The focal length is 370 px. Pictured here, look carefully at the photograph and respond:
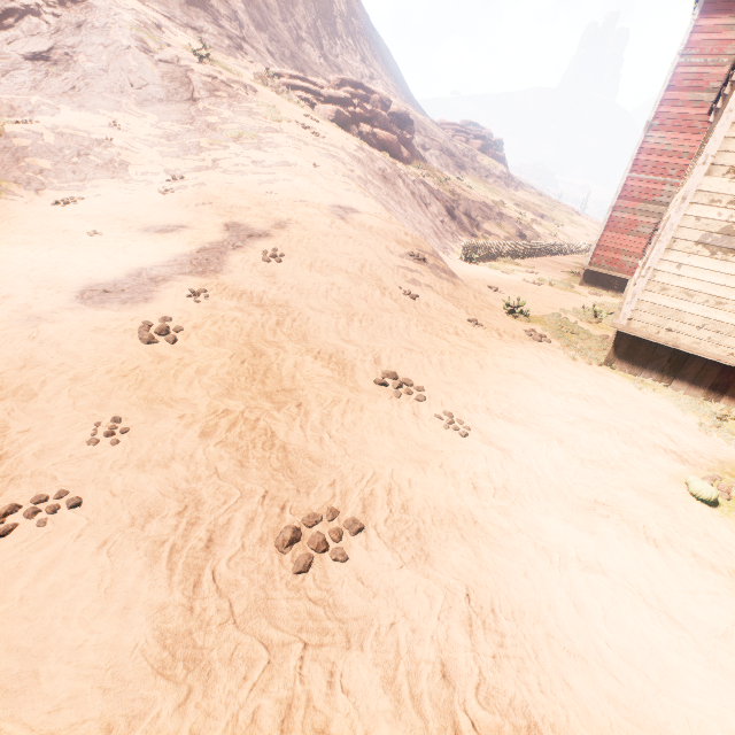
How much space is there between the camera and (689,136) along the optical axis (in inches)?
579

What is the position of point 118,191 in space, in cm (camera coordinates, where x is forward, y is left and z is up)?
(1188, 803, 570)

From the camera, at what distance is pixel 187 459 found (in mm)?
3748

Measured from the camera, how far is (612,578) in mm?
3486

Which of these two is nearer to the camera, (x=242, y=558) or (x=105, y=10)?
(x=242, y=558)

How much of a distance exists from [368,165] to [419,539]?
1891 cm

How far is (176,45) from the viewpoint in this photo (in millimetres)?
19391

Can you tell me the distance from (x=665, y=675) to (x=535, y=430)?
3.17 m

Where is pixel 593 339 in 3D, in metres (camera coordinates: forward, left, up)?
(10.10, -6.20, 0.77)

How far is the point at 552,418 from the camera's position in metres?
6.01

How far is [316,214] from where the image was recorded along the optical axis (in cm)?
1204

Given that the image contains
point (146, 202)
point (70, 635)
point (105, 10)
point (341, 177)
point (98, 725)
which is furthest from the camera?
point (105, 10)

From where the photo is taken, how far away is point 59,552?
272cm

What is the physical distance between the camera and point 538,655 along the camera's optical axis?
275 cm

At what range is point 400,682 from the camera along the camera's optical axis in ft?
7.91

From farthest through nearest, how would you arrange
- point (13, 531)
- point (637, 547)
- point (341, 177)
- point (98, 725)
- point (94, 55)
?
point (94, 55), point (341, 177), point (637, 547), point (13, 531), point (98, 725)

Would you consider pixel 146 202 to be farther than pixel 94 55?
No

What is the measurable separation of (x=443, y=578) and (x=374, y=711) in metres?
1.10

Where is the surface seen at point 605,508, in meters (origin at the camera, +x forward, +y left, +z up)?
(4.31, -2.79, -1.65)

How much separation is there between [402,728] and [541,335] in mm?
9191

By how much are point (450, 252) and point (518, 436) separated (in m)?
15.4

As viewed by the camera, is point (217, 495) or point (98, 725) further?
point (217, 495)

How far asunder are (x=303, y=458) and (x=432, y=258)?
10.3 metres
